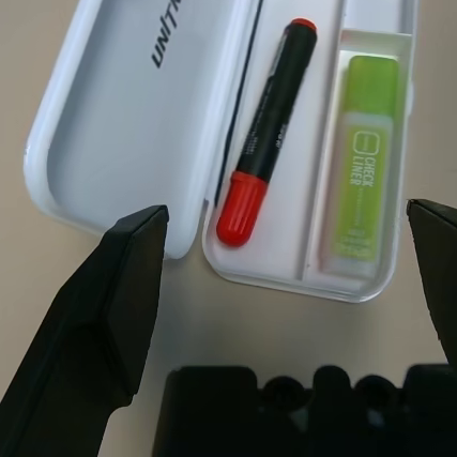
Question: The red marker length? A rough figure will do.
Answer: It's about 0.12 m long.

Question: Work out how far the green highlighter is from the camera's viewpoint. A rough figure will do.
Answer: 0.20 m, roughly.

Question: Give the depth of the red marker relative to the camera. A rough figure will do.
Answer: 0.20 m.

